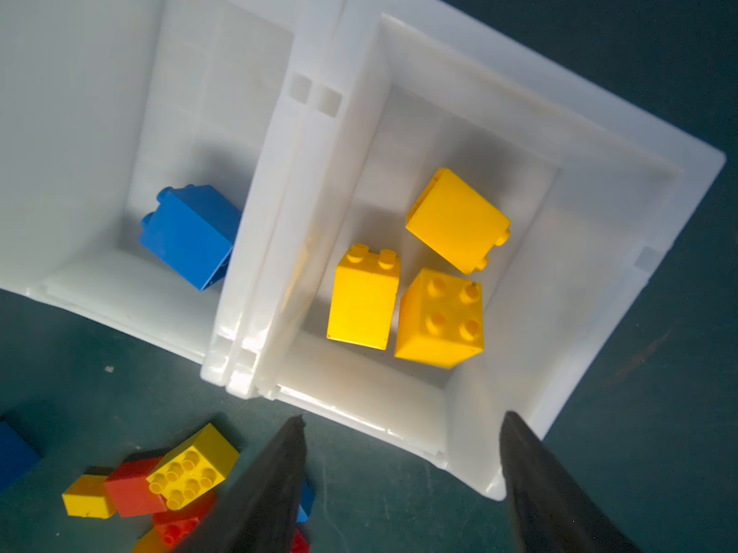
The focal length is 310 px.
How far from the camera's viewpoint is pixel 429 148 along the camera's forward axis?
0.163 metres

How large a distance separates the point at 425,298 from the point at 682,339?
0.563ft

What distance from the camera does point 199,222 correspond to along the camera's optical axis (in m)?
0.157

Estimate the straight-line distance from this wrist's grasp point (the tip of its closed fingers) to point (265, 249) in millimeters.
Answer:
73

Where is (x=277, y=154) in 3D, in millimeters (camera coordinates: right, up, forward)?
(-29, 37, 101)

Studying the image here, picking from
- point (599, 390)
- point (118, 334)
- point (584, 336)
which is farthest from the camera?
point (118, 334)

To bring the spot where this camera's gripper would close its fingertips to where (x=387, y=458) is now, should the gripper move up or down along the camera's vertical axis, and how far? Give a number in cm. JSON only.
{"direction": "down", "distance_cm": 7.5}

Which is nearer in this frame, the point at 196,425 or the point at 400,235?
the point at 400,235

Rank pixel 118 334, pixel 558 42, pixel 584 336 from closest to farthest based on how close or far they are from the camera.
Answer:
pixel 584 336 < pixel 558 42 < pixel 118 334

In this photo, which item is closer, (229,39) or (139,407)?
(229,39)

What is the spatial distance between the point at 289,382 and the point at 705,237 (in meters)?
0.242

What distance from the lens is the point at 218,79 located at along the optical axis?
168 mm

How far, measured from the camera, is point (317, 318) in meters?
0.197

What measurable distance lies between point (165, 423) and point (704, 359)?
1.203ft

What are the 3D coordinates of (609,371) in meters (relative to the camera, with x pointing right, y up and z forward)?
(0.155, -0.057, 0.190)

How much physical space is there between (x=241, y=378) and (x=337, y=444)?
131 millimetres

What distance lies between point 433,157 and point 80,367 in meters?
0.273

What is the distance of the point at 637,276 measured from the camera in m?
0.100

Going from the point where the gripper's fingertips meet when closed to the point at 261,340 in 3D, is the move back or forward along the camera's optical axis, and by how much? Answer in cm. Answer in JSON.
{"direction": "forward", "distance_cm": 2.4}

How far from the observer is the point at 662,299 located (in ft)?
0.570

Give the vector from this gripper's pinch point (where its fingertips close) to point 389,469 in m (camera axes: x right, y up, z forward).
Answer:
(0.008, -0.084, 0.134)

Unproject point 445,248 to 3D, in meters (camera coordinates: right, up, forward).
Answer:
(0.038, 0.013, 0.147)

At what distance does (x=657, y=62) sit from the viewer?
14.2cm

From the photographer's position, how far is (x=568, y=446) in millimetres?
208

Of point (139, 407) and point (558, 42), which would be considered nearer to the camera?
point (558, 42)

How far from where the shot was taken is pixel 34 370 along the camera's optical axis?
239 mm

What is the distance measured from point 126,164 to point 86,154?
22mm
